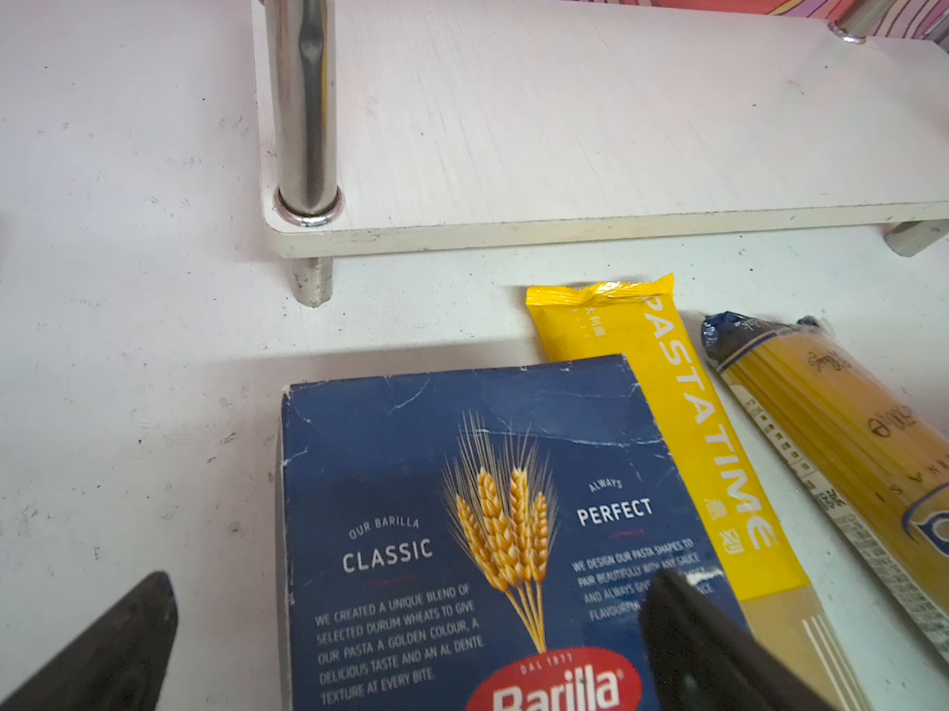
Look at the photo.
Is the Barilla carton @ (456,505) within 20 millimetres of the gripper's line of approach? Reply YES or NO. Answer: NO
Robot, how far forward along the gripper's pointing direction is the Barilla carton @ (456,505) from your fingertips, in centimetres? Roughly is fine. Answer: 5 centimetres.
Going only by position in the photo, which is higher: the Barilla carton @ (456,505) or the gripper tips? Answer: The Barilla carton @ (456,505).
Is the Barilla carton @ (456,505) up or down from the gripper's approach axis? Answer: Down.
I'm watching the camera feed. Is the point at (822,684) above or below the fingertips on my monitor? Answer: Below.
